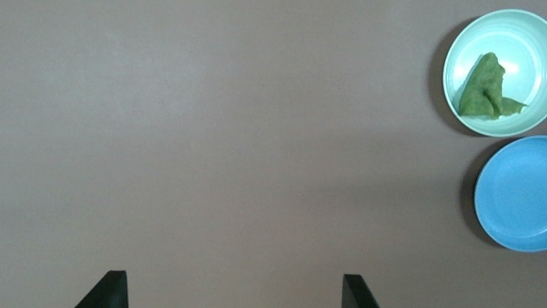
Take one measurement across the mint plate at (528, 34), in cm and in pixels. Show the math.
True size ≈ 19.8 cm
Edges: (499, 10), (499, 136)
Size in pixels = 136 - 10 = 126 px
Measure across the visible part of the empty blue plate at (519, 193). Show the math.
True size ≈ 18.7 cm
Edges: (515, 141), (515, 250)
Size in pixels = 250 - 141 = 109 px
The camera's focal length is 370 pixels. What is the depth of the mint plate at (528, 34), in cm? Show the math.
Distance from the camera = focal length × true size / size in pixels = 370 × 19.8 / 126 = 58.1 cm
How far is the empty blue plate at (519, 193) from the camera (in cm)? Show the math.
Distance from the camera = focal length × true size / size in pixels = 370 × 18.7 / 109 = 63.5 cm
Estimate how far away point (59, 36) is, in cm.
59.4
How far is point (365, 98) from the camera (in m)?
0.608
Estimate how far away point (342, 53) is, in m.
0.598
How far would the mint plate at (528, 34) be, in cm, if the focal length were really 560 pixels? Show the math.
Distance from the camera = focal length × true size / size in pixels = 560 × 19.8 / 126 = 88.0 cm
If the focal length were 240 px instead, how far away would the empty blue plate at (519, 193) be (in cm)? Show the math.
Distance from the camera = focal length × true size / size in pixels = 240 × 18.7 / 109 = 41.2 cm
